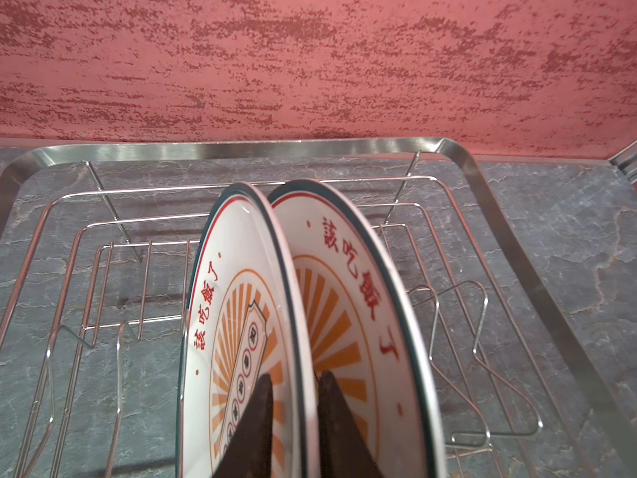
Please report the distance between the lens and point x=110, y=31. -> It's roughly 22.7 cm from the lens.
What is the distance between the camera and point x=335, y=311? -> Maybe 11.6 cm.
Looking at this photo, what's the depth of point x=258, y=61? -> The camera is 26.8 cm from point x=258, y=61.
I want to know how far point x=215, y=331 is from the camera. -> It's roughly 16.6 cm from the lens.
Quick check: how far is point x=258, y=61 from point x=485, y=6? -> My estimate is 20.7 cm.
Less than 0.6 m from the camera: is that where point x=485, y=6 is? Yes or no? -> Yes
